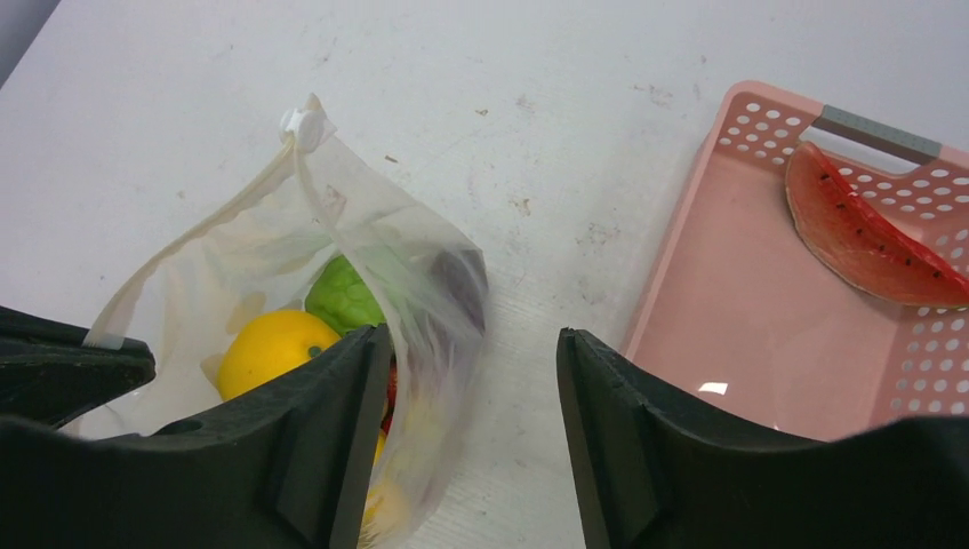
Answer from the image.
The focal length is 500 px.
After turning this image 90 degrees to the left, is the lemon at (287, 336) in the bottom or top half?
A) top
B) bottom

B)

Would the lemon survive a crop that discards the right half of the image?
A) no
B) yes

B)

